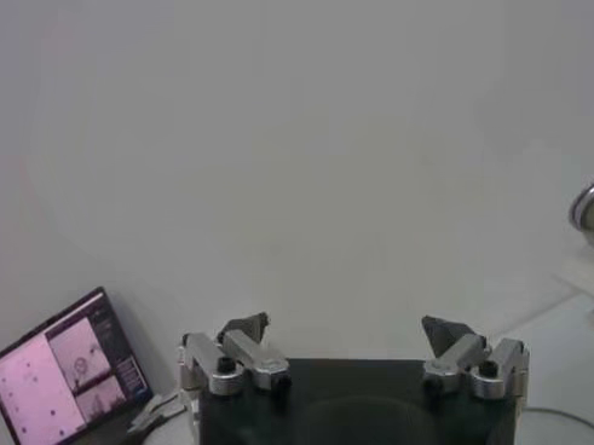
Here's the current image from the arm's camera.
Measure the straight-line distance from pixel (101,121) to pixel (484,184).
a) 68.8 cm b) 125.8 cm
a

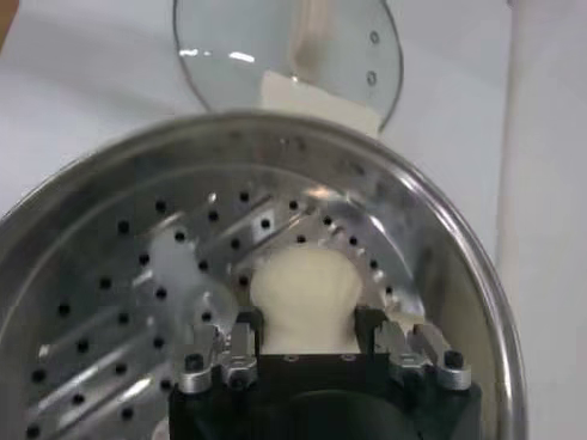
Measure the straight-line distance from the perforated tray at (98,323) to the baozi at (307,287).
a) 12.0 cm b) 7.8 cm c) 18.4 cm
a

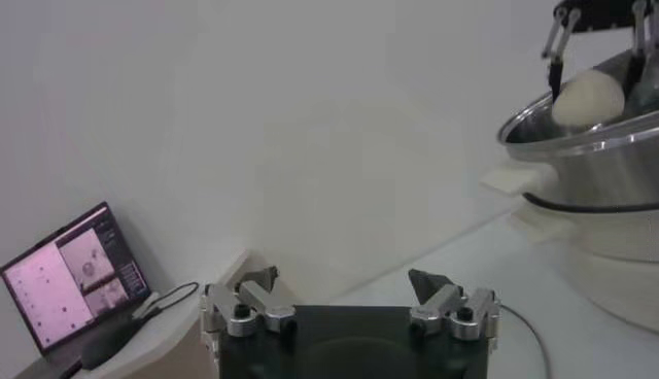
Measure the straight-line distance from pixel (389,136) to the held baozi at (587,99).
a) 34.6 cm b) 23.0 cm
a

